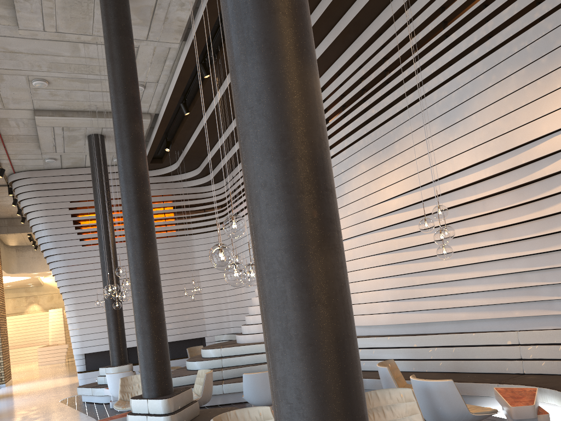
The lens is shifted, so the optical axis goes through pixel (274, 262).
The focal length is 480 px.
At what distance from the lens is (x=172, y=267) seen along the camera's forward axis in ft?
46.3

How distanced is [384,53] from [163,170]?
875 cm

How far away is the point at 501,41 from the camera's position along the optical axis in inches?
194

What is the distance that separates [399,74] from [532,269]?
3136 millimetres

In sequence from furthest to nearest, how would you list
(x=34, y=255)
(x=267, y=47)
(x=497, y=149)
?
(x=34, y=255) → (x=497, y=149) → (x=267, y=47)

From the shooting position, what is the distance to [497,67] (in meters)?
5.00

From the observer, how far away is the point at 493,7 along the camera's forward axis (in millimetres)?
4975

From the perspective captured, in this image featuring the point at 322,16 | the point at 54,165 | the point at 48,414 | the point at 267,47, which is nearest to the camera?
the point at 267,47

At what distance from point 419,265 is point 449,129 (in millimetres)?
1907

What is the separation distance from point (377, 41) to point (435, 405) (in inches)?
202

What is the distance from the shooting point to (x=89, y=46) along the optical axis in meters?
7.84

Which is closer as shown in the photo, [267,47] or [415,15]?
[267,47]

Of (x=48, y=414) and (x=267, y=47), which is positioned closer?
(x=267, y=47)

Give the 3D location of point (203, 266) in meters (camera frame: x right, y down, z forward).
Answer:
(-2.09, 0.11, 14.17)

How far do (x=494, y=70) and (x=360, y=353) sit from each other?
4462mm

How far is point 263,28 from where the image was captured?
189 centimetres

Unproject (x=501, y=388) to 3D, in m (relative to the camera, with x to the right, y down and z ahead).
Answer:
(2.53, 1.41, 5.41)

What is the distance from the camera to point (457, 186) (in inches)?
225

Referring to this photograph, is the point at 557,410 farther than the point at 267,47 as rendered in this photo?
Yes

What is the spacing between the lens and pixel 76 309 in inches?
541

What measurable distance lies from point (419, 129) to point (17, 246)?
23.6m

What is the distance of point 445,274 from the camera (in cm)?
643

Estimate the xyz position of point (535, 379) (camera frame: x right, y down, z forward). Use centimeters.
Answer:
(302, 135, 560)
